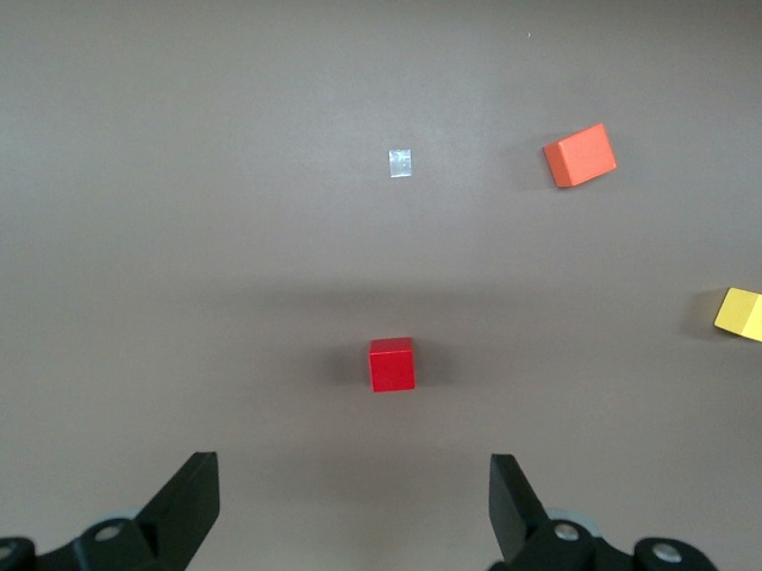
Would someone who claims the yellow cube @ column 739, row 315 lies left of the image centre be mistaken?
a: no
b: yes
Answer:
b: yes
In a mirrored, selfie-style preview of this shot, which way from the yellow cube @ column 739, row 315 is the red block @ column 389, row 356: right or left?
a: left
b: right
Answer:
b: right
